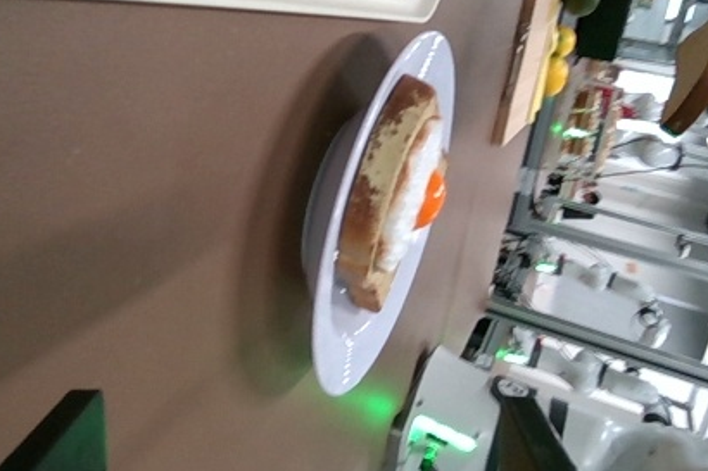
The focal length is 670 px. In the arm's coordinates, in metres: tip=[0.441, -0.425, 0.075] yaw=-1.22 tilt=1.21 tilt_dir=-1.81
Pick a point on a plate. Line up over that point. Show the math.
Plate: at (349, 333)
Where the gripper would land: (44, 325)
Offset right in the picture ≈ 0.162 m
Offset up in the picture ≈ -0.168 m
Picture right, in the arm's axes = (cos(yaw), sin(yaw)) = (cos(-1.22), sin(-1.22)) = (0.344, -0.939)
Picture up, in the arm's axes = (-sin(yaw), cos(yaw)) = (0.939, 0.344)
Move = offset right × picture right + offset up × picture up = 0.162 × (0.344, -0.939) + (-0.168) × (0.939, 0.344) = (-0.102, -0.210) m
New position = tip + move = (0.441, -0.425) + (-0.102, -0.210) = (0.339, -0.635) m
Distance to move = √((-0.102)² + (-0.210)²) = 0.233 m
Lined up already (within 0.02 m)? 0.233 ≥ 0.02, so no
